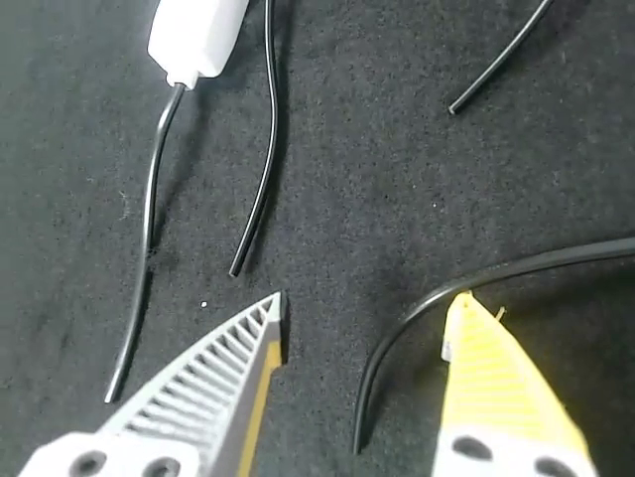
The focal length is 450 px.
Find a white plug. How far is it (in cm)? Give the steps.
Position in the image: (194, 32)
Endpoints: (151, 30), (232, 47)
Size in the image = √((232 - 151)² + (47 - 30)²) = 83 px
Actual size ≈ 3.3 cm
Depth = focal length × actual size / size in the image = 450 × 3.3 / 83 = 17.9 cm
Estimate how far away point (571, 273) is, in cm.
13.0
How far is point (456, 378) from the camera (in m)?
0.10
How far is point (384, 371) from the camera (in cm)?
14.3
